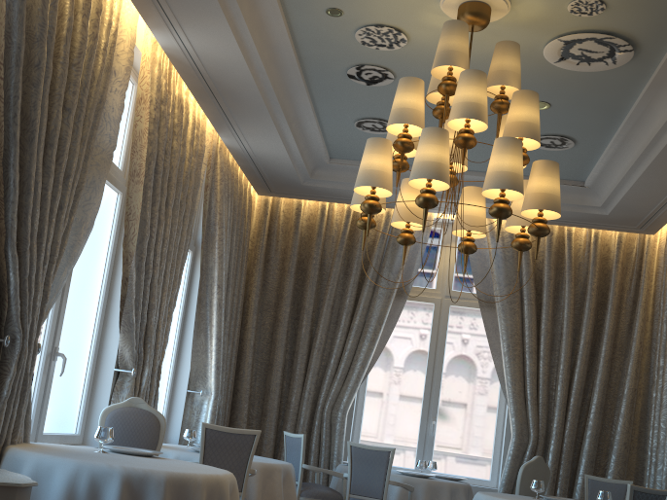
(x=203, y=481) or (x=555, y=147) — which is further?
(x=555, y=147)

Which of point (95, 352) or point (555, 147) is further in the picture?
point (555, 147)

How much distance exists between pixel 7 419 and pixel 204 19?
327 centimetres

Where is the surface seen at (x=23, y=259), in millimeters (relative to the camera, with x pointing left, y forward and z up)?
(1853, 5095, -55)

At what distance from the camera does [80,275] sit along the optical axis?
7.56 metres

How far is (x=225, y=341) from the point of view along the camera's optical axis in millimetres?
9972

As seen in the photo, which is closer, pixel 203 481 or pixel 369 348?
pixel 203 481

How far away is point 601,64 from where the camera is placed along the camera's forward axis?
6.94 meters

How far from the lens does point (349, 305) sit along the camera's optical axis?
35.5 ft

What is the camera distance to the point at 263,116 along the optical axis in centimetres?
837

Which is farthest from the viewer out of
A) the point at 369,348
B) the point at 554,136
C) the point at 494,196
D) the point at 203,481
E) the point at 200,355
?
the point at 369,348

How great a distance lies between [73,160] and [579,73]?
4101 millimetres

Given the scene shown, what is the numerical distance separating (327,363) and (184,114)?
157 inches

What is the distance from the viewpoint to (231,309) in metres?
10.2

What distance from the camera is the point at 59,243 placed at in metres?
5.58

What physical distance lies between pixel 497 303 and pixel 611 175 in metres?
2.16

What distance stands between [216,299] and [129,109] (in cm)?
254

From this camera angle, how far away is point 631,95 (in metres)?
7.50

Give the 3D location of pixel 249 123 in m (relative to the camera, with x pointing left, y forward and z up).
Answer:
(0.84, 8.61, 1.26)

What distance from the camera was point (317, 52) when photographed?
7.43m

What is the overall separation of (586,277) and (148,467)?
7365 millimetres

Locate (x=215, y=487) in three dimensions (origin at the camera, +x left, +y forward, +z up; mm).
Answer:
(700, 5025, -1410)

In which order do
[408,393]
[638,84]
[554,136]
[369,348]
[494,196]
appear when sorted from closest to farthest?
[494,196] → [638,84] → [554,136] → [369,348] → [408,393]
